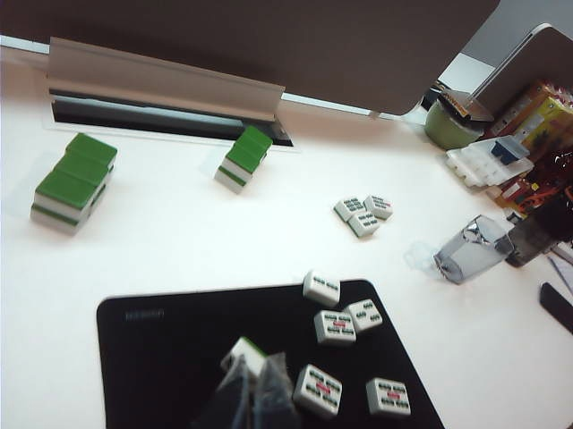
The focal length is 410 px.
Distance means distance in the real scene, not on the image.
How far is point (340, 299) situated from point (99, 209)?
31.3 cm

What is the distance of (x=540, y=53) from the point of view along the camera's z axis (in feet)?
3.48

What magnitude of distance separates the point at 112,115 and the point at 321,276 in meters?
0.36

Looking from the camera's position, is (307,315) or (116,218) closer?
(116,218)

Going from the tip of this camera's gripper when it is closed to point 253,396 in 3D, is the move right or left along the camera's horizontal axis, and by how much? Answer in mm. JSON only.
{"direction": "left", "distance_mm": 29}

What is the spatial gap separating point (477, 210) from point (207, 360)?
76.2 centimetres

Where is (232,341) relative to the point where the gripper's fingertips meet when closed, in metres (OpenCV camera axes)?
(-0.055, 0.093, 0.326)

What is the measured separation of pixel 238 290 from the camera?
467 millimetres

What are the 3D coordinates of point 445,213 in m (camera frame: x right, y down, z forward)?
(0.319, -0.005, 0.859)

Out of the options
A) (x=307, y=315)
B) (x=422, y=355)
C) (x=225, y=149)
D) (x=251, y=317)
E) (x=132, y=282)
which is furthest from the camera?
(x=225, y=149)

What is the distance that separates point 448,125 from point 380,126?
17.8 cm

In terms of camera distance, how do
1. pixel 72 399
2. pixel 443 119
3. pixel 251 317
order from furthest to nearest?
pixel 443 119 → pixel 251 317 → pixel 72 399

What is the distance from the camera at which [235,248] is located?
510 mm

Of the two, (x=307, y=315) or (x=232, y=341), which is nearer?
(x=232, y=341)

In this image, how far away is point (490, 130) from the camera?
1.23 meters

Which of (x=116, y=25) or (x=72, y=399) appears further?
(x=116, y=25)

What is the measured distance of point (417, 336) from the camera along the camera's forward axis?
56.8cm

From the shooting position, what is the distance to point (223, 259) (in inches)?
19.24

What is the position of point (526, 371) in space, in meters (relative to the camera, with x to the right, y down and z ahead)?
(0.365, 0.245, 0.640)

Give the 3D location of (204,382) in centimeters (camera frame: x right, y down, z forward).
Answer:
(-8.4, 15.6, 38.1)

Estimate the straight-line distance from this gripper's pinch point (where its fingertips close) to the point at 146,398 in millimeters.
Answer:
302

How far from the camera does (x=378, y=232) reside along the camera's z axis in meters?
0.69

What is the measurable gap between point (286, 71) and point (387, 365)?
52.7cm

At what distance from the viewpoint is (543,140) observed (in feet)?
3.59

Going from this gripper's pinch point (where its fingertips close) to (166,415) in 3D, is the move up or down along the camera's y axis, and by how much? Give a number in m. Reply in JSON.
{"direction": "down", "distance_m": 0.132}

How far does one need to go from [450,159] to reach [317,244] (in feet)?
1.83

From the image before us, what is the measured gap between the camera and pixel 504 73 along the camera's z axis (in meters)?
1.09
